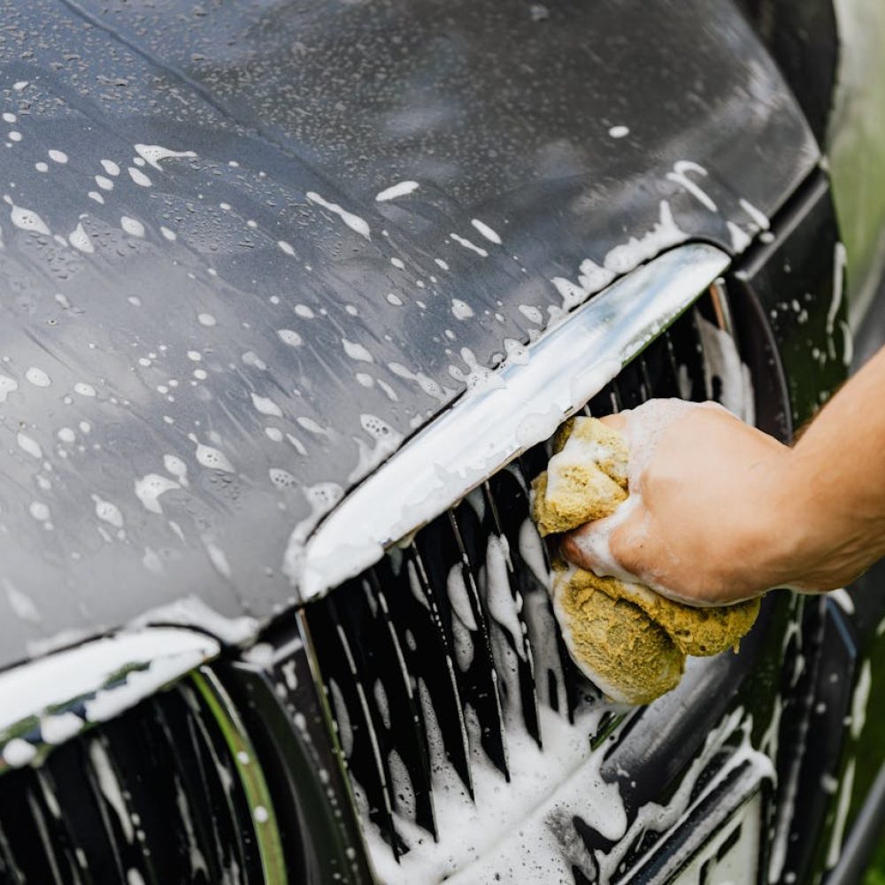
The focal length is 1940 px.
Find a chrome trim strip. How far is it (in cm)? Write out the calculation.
Position in the image: (503, 417)
Edges: (294, 580), (719, 250)
Apparent size = √((719 - 294)² + (580 - 250)²) = 538 px
True size ≈ 26.4 cm
Depth = focal length · true size / apparent size = 1940 · 26.4 / 538 = 95.2 cm
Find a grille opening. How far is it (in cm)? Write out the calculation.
Position in the image: (479, 637)
Edges: (364, 827), (713, 288)
Apparent size = √((713 - 364)² + (827 - 288)²) = 642 px
True size ≈ 32.4 cm
Depth = focal length · true size / apparent size = 1940 · 32.4 / 642 = 97.9 cm
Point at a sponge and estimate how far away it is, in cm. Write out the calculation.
Position in the image: (614, 606)
Edges: (556, 436), (667, 688)
Apparent size = √((667 - 556)² + (688 - 436)²) = 275 px
True size ≈ 14.0 cm
Depth = focal length · true size / apparent size = 1940 · 14.0 / 275 = 98.8 cm
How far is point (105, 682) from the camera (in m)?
0.842
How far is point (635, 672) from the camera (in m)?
1.002
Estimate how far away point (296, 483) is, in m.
0.908
